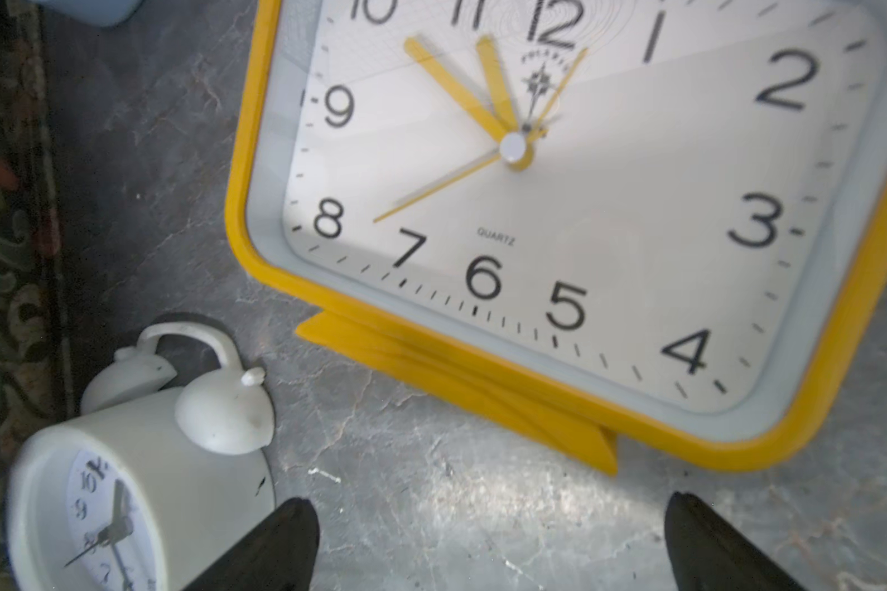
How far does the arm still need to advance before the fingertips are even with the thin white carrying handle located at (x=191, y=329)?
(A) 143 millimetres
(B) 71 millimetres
(B) 71 millimetres
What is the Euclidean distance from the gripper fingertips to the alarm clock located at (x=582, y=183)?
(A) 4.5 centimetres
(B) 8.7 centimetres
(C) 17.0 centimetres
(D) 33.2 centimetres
(B) 8.7 centimetres
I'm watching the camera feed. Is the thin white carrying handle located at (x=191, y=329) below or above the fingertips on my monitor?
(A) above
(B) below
(A) above
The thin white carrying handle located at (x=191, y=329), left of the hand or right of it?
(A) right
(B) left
(B) left
